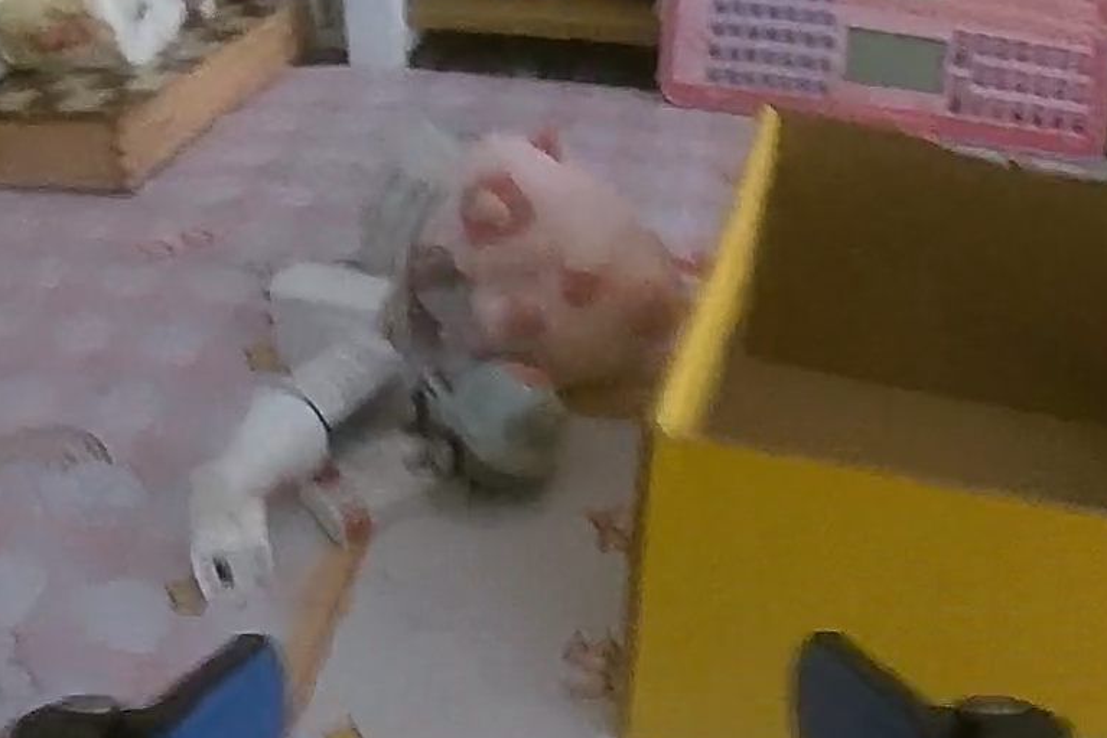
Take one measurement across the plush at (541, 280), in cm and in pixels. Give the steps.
Physical span: about 8.1 cm
Edges: (481, 350), (619, 193)
Span in pixels = sqrt((619 - 481)^2 + (350 - 193)^2) = 209 px
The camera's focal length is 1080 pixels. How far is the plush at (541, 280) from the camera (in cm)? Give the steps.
Depth = focal length * physical span / span in pixels = 1080 * 8.1 / 209 = 41.9 cm
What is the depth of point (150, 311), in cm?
49.6
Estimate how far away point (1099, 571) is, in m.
0.218
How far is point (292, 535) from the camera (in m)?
0.374
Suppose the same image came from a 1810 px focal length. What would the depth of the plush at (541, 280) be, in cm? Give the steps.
Depth = focal length * physical span / span in pixels = 1810 * 8.1 / 209 = 70.1 cm
